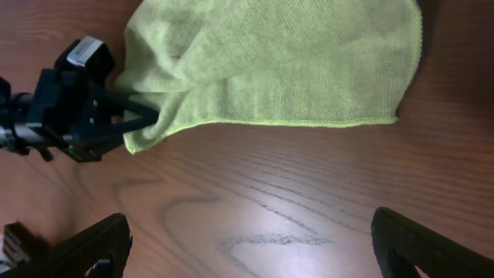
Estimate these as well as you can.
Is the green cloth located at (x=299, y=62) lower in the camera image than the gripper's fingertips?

no

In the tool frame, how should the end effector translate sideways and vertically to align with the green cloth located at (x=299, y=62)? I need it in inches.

1.7 to the right and 1.7 up

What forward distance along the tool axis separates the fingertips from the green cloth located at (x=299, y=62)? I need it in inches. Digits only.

5.2

